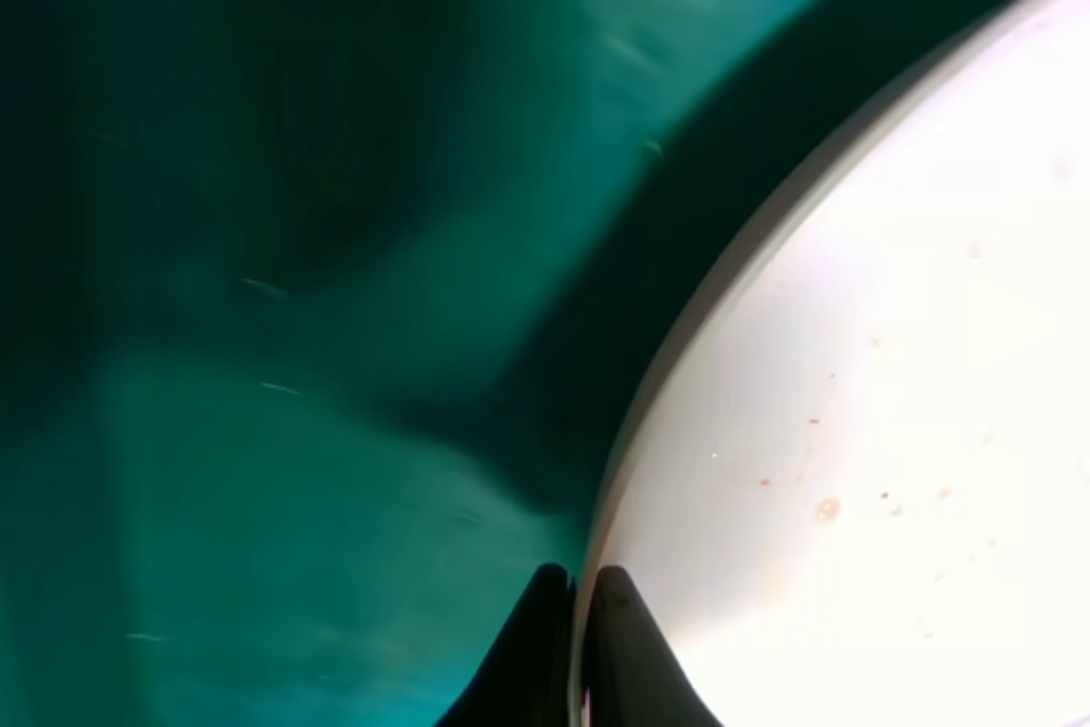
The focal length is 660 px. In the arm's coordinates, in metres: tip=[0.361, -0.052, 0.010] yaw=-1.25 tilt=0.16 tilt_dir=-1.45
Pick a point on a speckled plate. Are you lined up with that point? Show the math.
Speckled plate: pixel (941, 406)
Where the gripper would land: (560, 528)
Offset right in the picture ≈ 0.053 m
Offset up in the picture ≈ 0.027 m
Picture right, in the arm's axes = (cos(yaw), sin(yaw)) = (cos(-1.25), sin(-1.25)) = (0.315, -0.949)
Picture up, in the arm's axes = (-sin(yaw), cos(yaw)) = (0.949, 0.315)
Move = offset right * picture right + offset up * picture up = 0.053 * (0.315, -0.949) + 0.027 * (0.949, 0.315) = (0.042, -0.042) m
Target = tip + move = (0.361, -0.052) + (0.042, -0.042) = (0.403, -0.094) m
Length of the move = sqrt(0.042^2 + (-0.042)^2) = 0.059 m
Lined up (within 0.02 m)? 0.059 >= 0.02, so no
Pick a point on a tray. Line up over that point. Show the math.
Tray: pixel (237, 406)
Where the gripper would land: (560, 528)
Offset right in the picture ≈ -0.045 m
Offset up in the picture ≈ 0.027 m
Picture right, in the arm's axes = (cos(yaw), sin(yaw)) = (cos(-1.25), sin(-1.25)) = (0.315, -0.949)
Picture up, in the arm's axes = (-sin(yaw), cos(yaw)) = (0.949, 0.315)
Move = offset right * picture right + offset up * picture up = -0.045 * (0.315, -0.949) + 0.027 * (0.949, 0.315) = (0.011, 0.051) m
Target = tip + move = (0.361, -0.052) + (0.011, 0.051) = (0.372, -0.001) m
Length of the move = sqrt(0.011^2 + 0.051^2) = 0.052 m
Lined up before the move (within 0.02 m)? 0.052 >= 0.02, so no
